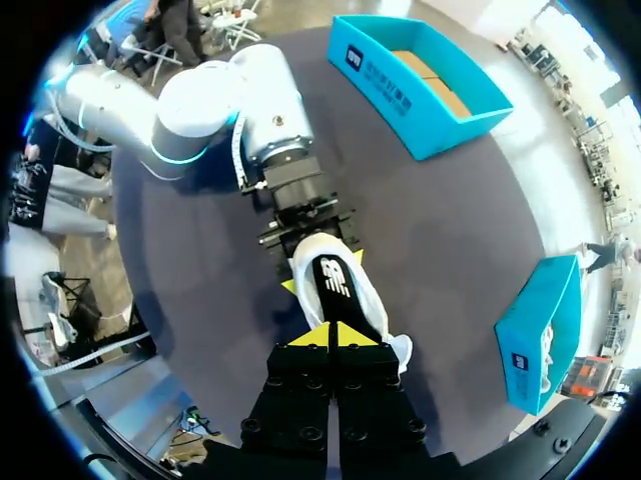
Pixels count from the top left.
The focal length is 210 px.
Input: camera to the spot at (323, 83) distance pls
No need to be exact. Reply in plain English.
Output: I'd say 37 cm.
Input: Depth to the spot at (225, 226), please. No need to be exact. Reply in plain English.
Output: Looks like 32 cm.
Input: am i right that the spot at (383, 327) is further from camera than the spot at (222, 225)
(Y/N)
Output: N
